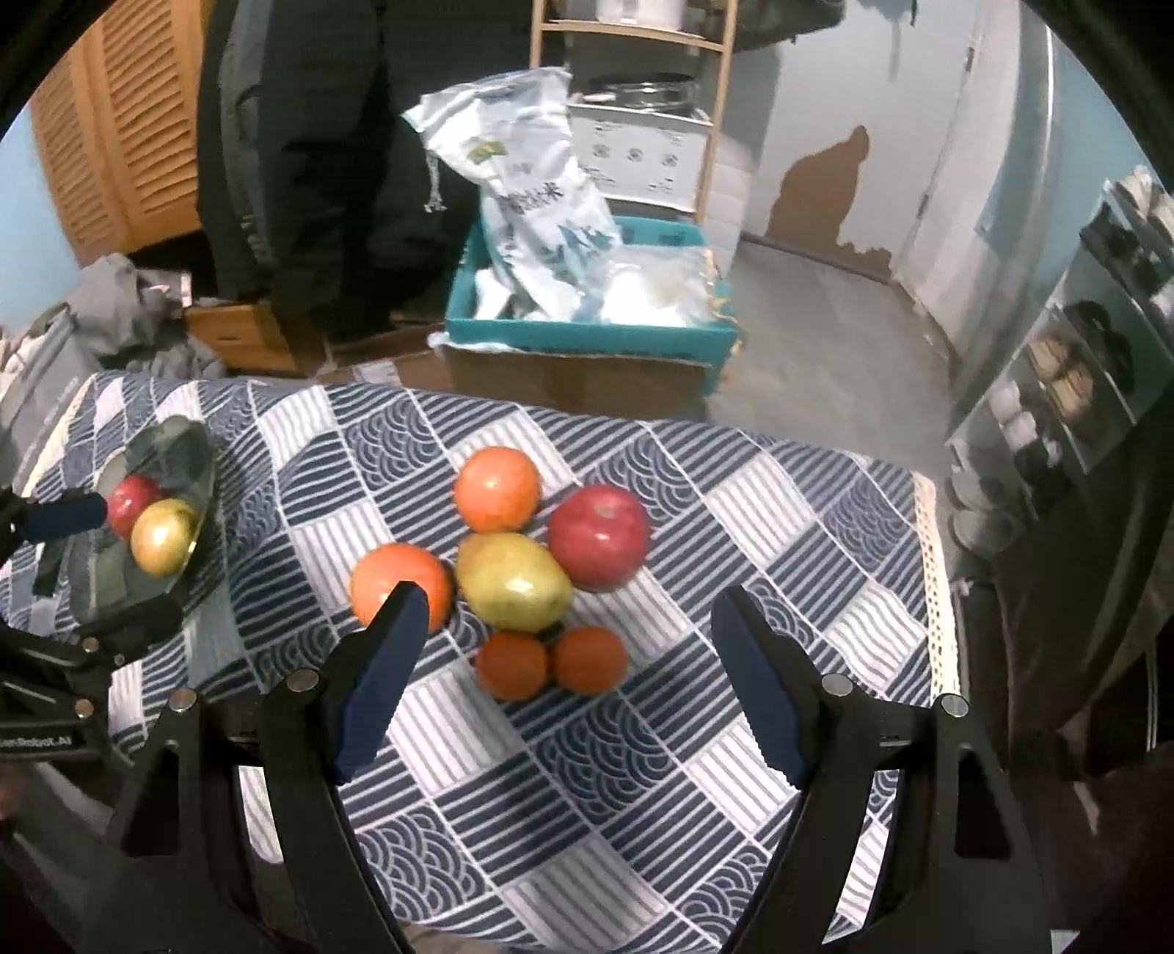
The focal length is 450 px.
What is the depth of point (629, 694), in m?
0.28
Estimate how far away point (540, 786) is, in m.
0.23
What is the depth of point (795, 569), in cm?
32.3
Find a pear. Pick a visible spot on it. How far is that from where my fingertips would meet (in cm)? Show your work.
Where the fingertips would meet: pixel (571, 599), depth: about 12.9 cm
Pear: pixel (513, 580), depth: about 25.7 cm
Ahead = object depth - fingertip depth = 25.7 - 12.9 = 12.8 cm
Right of the fingertips: about -3.2 cm
Down from the fingertips: about 2.5 cm
Total distance = sqrt(ahead^2 + right^2 + down^2) = sqrt(12.8^2 + (-3.2)^2 + 2.5^2) = 13.4 cm
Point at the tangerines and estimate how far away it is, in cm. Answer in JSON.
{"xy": [513, 666], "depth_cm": 25.1}
